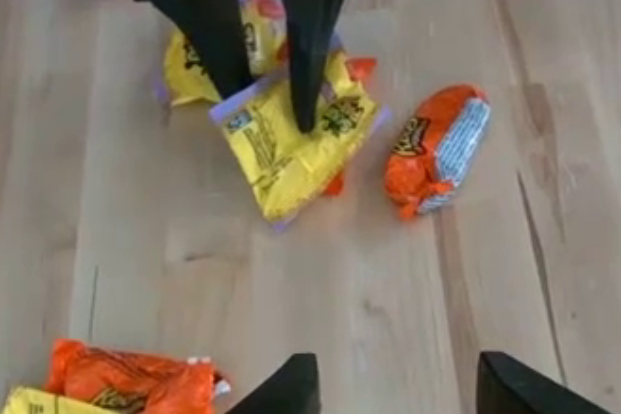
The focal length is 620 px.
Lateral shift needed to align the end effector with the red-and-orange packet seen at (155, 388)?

3.7 inches left

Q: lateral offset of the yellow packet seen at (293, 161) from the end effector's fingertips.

1.6 inches left

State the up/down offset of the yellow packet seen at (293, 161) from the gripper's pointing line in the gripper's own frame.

0.3 inches up

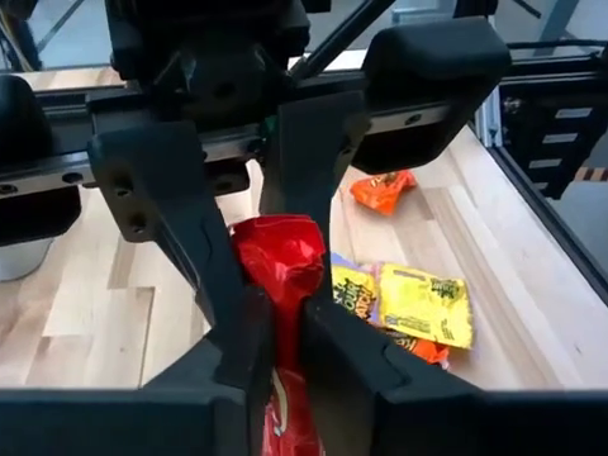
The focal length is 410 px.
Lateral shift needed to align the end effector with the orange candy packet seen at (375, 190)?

4.4 inches right

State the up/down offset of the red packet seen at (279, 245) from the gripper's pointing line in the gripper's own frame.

0.7 inches up

